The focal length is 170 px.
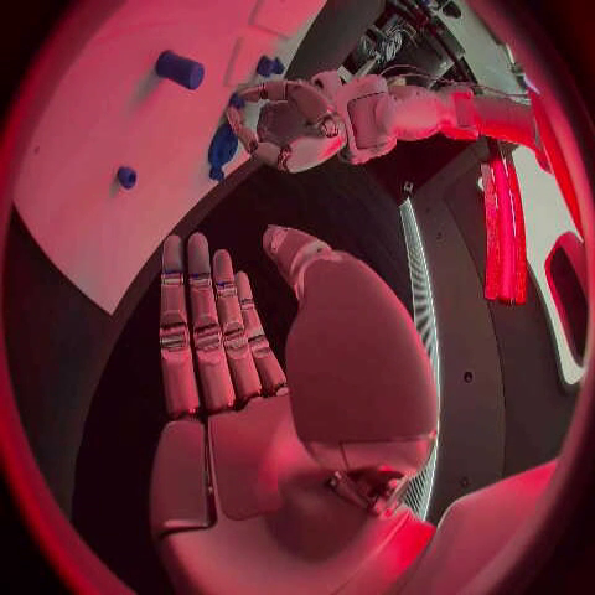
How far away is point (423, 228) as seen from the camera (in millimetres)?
1994

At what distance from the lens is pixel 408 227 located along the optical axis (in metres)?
2.29

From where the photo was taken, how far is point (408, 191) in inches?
89.96

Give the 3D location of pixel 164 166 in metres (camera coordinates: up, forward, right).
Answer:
(0.114, 0.128, -0.142)

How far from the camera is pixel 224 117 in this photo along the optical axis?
0.17 m

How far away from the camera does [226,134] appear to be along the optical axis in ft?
0.61

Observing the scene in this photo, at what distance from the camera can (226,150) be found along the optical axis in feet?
0.67

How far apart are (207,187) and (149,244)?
5.23 inches

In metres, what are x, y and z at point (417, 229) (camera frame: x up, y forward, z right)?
(0.836, 2.118, 1.926)

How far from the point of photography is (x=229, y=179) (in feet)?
1.17

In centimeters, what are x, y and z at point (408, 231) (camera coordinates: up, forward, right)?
(85.6, 227.2, 186.7)

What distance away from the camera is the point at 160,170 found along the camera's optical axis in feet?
0.41

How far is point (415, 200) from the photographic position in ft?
7.29
